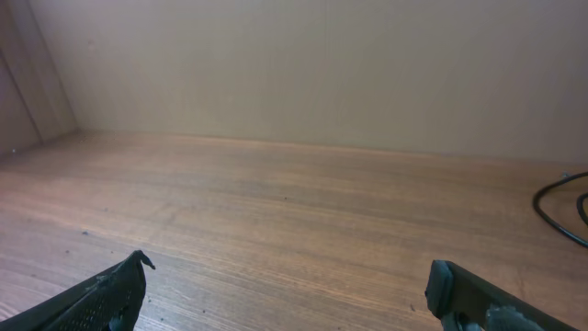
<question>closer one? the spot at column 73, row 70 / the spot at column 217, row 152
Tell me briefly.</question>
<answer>Pretty sure it's the spot at column 217, row 152.</answer>
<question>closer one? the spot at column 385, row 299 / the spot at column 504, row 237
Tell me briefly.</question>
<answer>Pretty sure it's the spot at column 385, row 299.</answer>
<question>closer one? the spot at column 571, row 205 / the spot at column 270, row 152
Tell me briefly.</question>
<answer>Pretty sure it's the spot at column 571, row 205.</answer>
